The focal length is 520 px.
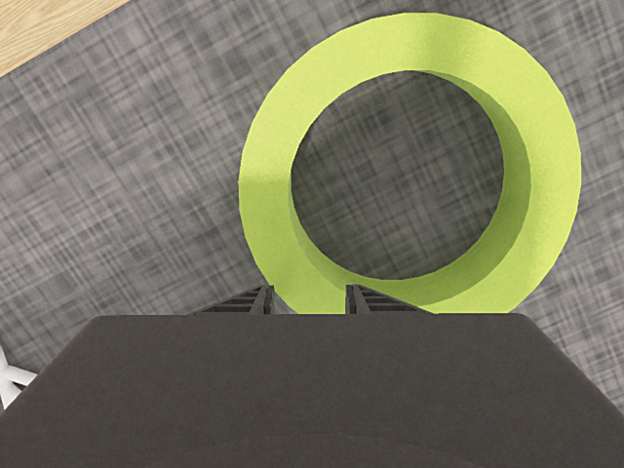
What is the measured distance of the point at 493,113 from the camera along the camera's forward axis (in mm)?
171

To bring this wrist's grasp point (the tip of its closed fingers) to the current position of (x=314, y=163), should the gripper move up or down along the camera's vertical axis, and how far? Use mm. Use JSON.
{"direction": "up", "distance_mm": 47}

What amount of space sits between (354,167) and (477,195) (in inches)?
1.80

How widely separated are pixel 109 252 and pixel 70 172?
32 mm

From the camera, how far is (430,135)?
18.2 centimetres

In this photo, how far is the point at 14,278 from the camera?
0.648ft

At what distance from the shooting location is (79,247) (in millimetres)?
194

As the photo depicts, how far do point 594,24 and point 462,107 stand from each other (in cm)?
4.9

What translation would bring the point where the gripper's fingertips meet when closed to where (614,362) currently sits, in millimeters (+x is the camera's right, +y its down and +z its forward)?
(121, 29, 41)

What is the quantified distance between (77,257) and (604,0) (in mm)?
202

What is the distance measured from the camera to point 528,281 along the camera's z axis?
0.173m

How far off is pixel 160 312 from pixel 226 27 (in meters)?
0.107

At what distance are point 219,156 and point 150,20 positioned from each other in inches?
1.92

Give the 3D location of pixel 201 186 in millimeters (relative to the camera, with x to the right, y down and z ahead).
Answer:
(-40, -17, 187)

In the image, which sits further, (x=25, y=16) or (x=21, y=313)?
(x=25, y=16)

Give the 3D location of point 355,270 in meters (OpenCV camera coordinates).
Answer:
(0.016, 0.014, 0.197)

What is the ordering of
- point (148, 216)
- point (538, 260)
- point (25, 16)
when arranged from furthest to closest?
point (25, 16) > point (148, 216) > point (538, 260)

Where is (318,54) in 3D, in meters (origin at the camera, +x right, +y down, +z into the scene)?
(0.002, -0.052, 0.151)

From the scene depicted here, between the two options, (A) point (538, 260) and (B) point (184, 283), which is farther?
(B) point (184, 283)

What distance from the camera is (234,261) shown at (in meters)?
0.196

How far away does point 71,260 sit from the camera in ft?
0.642

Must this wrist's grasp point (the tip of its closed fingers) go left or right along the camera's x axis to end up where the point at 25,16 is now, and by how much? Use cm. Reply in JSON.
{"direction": "left", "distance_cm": 56.3}

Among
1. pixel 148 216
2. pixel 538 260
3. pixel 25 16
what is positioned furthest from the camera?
pixel 25 16

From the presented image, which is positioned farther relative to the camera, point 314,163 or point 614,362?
point 614,362

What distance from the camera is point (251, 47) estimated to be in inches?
6.83

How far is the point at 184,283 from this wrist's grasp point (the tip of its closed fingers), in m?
0.056

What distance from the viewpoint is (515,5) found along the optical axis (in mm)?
170
